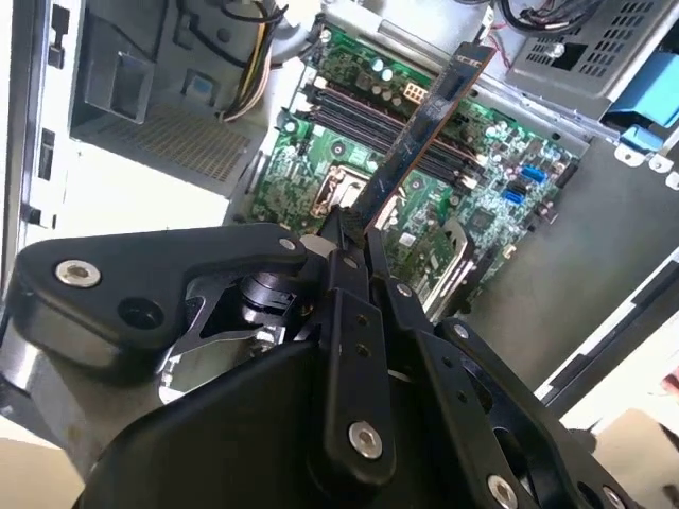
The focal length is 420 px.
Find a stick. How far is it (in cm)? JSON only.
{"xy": [425, 122], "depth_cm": 14.8}
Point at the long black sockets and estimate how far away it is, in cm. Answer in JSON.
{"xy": [366, 111], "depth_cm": 33.1}
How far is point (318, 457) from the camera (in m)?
0.06
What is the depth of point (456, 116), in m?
0.33
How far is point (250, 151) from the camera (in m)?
0.29
